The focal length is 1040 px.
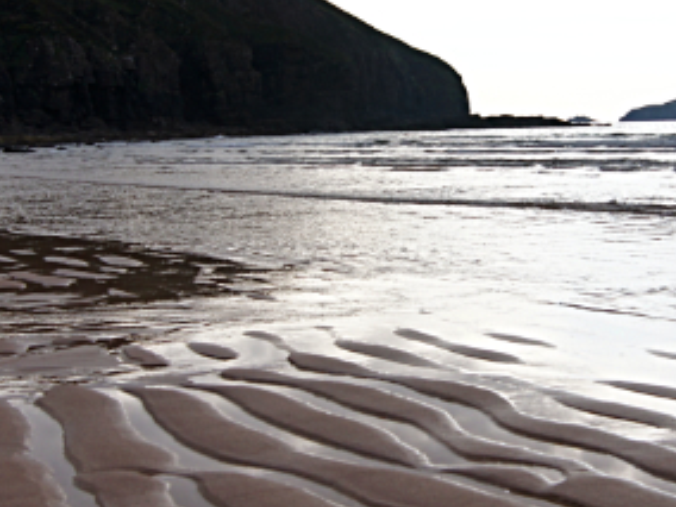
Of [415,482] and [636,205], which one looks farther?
[636,205]

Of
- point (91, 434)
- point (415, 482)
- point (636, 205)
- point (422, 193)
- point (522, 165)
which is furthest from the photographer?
point (522, 165)

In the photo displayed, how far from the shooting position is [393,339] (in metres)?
6.19

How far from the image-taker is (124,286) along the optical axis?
8.71 metres

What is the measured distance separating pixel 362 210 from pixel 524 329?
1047 centimetres

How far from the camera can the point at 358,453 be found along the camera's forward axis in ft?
12.9

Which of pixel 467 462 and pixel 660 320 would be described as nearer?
pixel 467 462

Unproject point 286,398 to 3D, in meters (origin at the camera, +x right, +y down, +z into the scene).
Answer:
(-0.23, 0.66, 4.81)

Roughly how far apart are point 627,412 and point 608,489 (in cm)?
106

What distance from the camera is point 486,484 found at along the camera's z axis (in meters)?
3.51

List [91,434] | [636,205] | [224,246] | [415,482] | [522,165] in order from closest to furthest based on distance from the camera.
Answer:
[415,482]
[91,434]
[224,246]
[636,205]
[522,165]

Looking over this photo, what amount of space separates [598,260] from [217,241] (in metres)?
4.64

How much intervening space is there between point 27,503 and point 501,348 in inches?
123

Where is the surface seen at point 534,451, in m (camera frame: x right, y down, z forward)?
(0.74, 0.74, 3.88)

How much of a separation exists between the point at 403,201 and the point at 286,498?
15.4m

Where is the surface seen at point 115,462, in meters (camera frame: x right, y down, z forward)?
(-0.80, 0.76, 3.87)

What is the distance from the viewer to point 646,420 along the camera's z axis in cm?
425

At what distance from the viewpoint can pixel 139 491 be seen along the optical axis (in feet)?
11.6

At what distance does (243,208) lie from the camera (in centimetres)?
1772

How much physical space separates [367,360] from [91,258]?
5.74m

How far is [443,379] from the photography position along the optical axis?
5.09 metres

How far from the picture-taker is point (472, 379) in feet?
16.7
